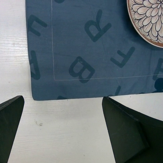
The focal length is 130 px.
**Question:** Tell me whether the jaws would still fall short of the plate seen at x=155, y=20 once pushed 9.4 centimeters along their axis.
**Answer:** yes

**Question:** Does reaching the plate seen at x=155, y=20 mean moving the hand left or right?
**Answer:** Right!

